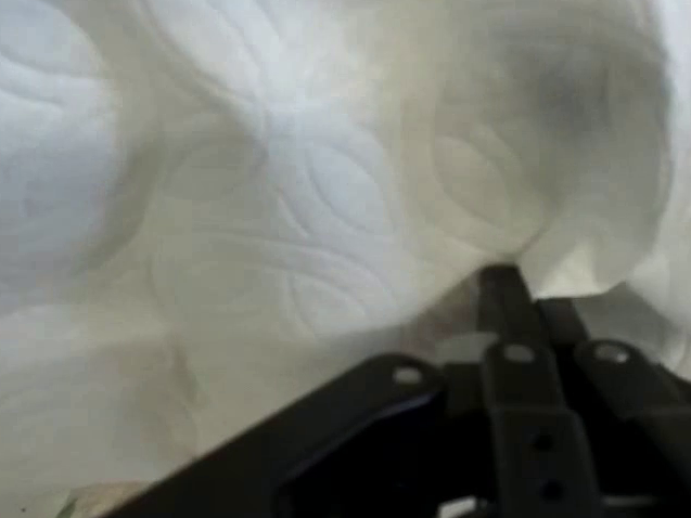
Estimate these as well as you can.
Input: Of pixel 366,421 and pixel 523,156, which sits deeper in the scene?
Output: Pixel 523,156.
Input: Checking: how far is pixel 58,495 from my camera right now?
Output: 22.5 cm.
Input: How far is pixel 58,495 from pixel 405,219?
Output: 13.1 cm.
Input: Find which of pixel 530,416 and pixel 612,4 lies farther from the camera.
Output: Pixel 612,4.
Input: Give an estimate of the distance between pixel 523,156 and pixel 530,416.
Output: 7.2 cm.
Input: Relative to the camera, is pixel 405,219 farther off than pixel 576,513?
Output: Yes.
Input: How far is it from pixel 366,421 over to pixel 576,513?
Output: 3.5 cm.
